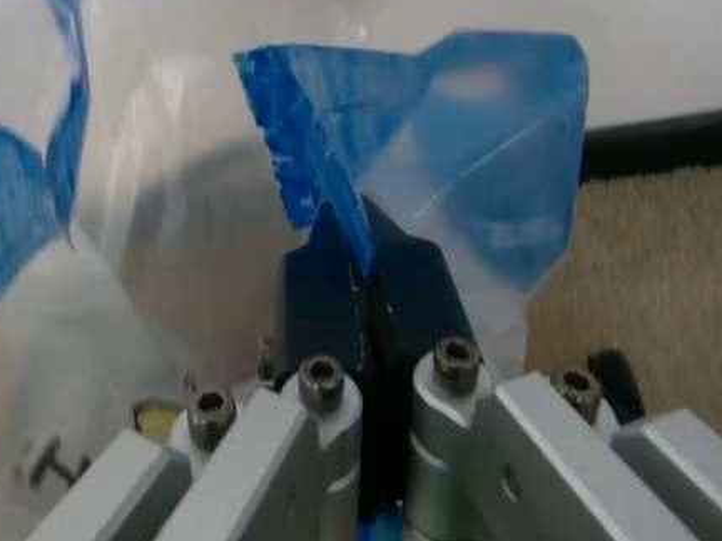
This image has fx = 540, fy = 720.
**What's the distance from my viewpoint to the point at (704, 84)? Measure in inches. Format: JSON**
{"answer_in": 19.9}

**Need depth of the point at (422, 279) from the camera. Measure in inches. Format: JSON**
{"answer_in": 4.3}

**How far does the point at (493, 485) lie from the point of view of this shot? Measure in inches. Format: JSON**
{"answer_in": 3.3}

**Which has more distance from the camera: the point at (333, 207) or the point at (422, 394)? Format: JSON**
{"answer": "point at (333, 207)"}

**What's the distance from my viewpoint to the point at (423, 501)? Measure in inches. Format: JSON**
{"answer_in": 3.8}

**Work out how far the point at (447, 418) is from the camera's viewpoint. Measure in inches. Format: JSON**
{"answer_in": 3.5}

